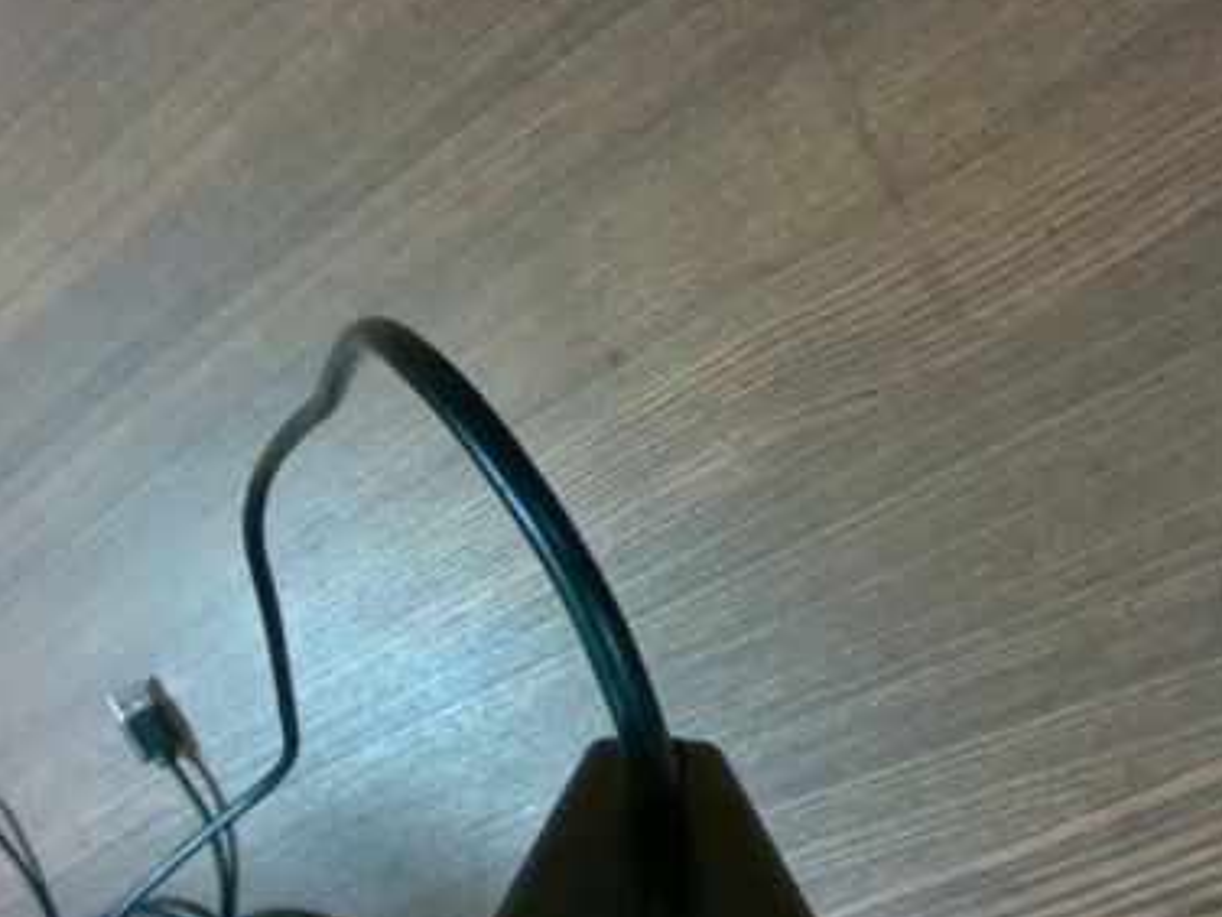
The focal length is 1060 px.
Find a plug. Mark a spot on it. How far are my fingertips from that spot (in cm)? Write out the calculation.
Where the fingertips would meet: pixel (656, 791), depth ≈ 9.5 cm
Plug: pixel (144, 720), depth ≈ 39.1 cm
Forward = object depth - fingertip depth = 39.1 - 9.5 = 29.6 cm
Right of the fingertips ≈ -19.2 cm
Down from the fingertips ≈ 8.3 cm
Straight-line distance = sqrt(forward^2 + right^2 + down^2) = sqrt(29.6^2 + (-19.2)^2 + 8.3^2) = 36.2 cm
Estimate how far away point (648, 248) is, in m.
0.327
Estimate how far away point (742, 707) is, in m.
0.304
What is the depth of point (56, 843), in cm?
40.5
